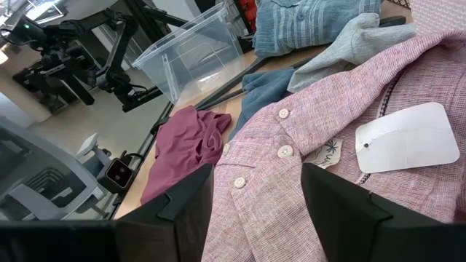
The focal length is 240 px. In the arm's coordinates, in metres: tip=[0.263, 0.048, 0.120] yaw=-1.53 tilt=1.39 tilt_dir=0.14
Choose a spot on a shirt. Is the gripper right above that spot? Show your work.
Shirt: pixel (261, 228)
Spot straight below the gripper: (292, 225)
Offset right in the picture ≈ -0.020 m
Offset up in the picture ≈ 0.006 m
Picture right, in the arm's axes = (cos(yaw), sin(yaw)) = (cos(-1.53), sin(-1.53)) = (0.041, -0.999)
Picture up, in the arm's axes = (-sin(yaw), cos(yaw)) = (0.999, 0.041)
Move = offset right × picture right + offset up × picture up = -0.020 × (0.041, -0.999) + 0.006 × (0.999, 0.041) = (0.005, 0.020) m
New position = tip + move = (0.263, 0.048) + (0.005, 0.020) = (0.268, 0.068) m
Distance to move = √(0.005² + 0.020²) = 0.021 m
Lined up (within 0.02 m)? 0.021 ≥ 0.02, so no
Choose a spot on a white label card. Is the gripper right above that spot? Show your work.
White label card: pixel (406, 140)
Spot straight below the gripper: (292, 225)
Offset right in the picture ≈ 0.077 m
Offset up in the picture ≈ 0.029 m
Picture right, in the arm's axes = (cos(yaw), sin(yaw)) = (cos(-1.53), sin(-1.53)) = (0.041, -0.999)
Picture up, in the arm's axes = (-sin(yaw), cos(yaw)) = (0.999, 0.041)
Move = offset right × picture right + offset up × picture up = 0.077 × (0.041, -0.999) + 0.029 × (0.999, 0.041) = (0.032, -0.076) m
New position = tip + move = (0.263, 0.048) + (0.032, -0.076) = (0.295, -0.028) m
Distance to move = √(0.032² + (-0.076)²) = 0.082 m
Lined up (within 0.02 m)? 0.082 ≥ 0.02, so no
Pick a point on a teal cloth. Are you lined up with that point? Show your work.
Teal cloth: pixel (266, 84)
Spot straight below the gripper: (292, 225)
Offset right in the picture ≈ 0.002 m
Offset up in the picture ≈ 0.311 m
Picture right, in the arm's axes = (cos(yaw), sin(yaw)) = (cos(-1.53), sin(-1.53)) = (0.041, -0.999)
Picture up, in the arm's axes = (-sin(yaw), cos(yaw)) = (0.999, 0.041)
Move = offset right × picture right + offset up × picture up = 0.002 × (0.041, -0.999) + 0.311 × (0.999, 0.041) = (0.311, 0.011) m
New position = tip + move = (0.263, 0.048) + (0.311, 0.011) = (0.574, 0.059) m
Distance to move = √(0.311² + 0.011²) = 0.311 m
Lined up (within 0.02 m)? 0.311 ≥ 0.02, so no
